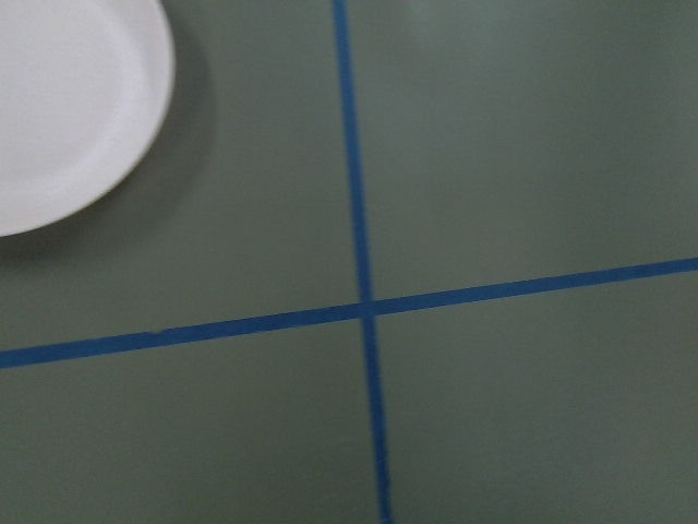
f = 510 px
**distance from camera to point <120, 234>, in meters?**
Roughly 0.321 meters.

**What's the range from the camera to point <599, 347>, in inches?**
About 15.1 inches from the camera.

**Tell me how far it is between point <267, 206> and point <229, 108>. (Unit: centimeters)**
Approximately 7.1 centimeters.

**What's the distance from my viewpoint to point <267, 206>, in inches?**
Point <267, 206> sits about 13.5 inches away.

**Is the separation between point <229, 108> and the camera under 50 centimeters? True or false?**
true

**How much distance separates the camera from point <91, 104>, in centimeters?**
Point <91, 104> sits about 31.7 centimeters away.

